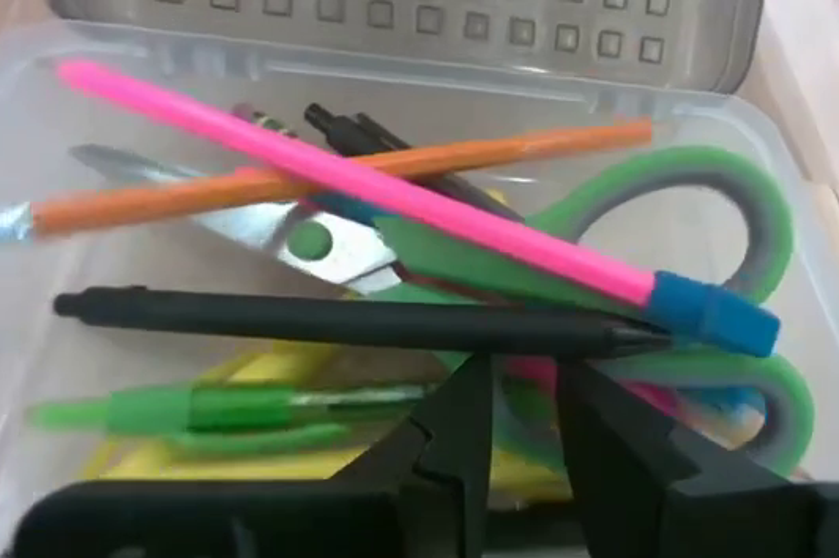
Q: Where's the green marker located at (x=223, y=412) relative to the claw, left or right?
A: left
Q: Compute the x-y correction (gripper frame, no approach) needed to point the gripper at the pink pen located at (x=396, y=199). Report lengths in centimeters.
A: 2.8 cm left and 3.5 cm up
Q: Looking through the wrist camera, do I go up or down to face the black pen located at (x=349, y=316) head-on?
A: up
Q: Left/right offset of the black pen located at (x=349, y=316) with respect to the end effector in centimeters?
A: 3.7 cm left
Q: Project the fingertip-to-pink pen located at (x=396, y=199) vector onto the approach axis: how long is it in centimeters?
A: 1.5 cm
